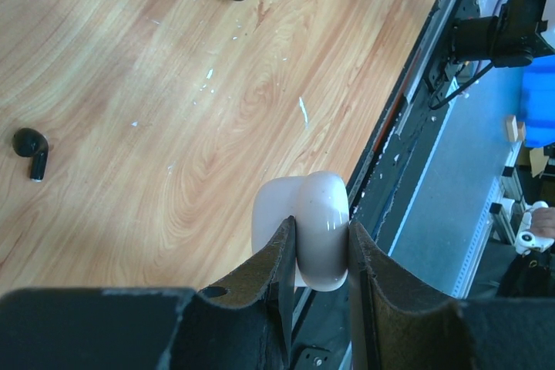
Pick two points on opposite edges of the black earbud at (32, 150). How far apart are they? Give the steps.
Real span ≈ 2.7 cm
Opposite edges: (20, 129), (45, 171)
Span in pixels = √((45 - 20)² + (171 - 129)²) = 49 px
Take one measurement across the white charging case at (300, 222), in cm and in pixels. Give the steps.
Real span ≈ 4.9 cm
Opposite edges: (300, 176), (300, 286)
Span in pixels = 286 - 176 = 110 px
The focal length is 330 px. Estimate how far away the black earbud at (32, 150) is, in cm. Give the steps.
Depth = focal length · real span / span in pixels = 330 · 2.7 / 49 = 18.2 cm
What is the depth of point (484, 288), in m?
0.92
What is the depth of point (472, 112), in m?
0.66
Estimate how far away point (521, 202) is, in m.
0.98
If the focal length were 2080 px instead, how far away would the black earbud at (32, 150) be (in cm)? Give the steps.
Depth = focal length · real span / span in pixels = 2080 · 2.7 / 49 = 114.6 cm
